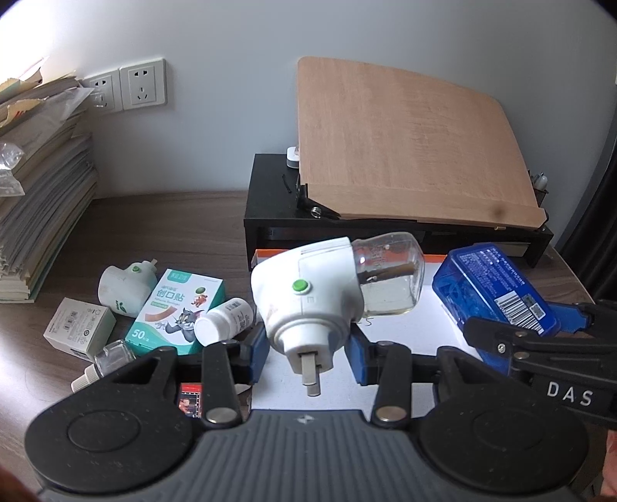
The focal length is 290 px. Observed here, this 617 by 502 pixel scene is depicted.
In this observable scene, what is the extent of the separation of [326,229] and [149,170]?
368 millimetres

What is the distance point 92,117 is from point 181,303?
1.349ft

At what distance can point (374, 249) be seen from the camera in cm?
14.3

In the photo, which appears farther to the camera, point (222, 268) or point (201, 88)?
point (201, 88)

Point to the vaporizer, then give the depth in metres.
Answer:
[309,297], 0.127 metres

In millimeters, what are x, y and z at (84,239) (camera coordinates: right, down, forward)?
(-362, -40, 361)

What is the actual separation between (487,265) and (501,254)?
0.083 ft

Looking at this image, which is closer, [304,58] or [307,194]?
[307,194]

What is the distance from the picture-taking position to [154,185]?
471mm

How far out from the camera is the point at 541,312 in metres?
0.137

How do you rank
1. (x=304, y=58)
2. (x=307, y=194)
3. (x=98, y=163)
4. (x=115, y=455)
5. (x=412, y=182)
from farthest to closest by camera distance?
(x=98, y=163) → (x=304, y=58) → (x=412, y=182) → (x=307, y=194) → (x=115, y=455)

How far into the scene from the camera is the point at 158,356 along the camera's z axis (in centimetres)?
8.5

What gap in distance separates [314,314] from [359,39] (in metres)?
0.435

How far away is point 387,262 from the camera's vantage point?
14.1cm

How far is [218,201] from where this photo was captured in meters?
0.456

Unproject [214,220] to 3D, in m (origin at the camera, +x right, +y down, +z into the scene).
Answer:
(-0.141, -0.065, 0.414)

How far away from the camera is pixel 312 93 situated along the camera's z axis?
0.338 metres

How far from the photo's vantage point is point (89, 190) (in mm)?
416
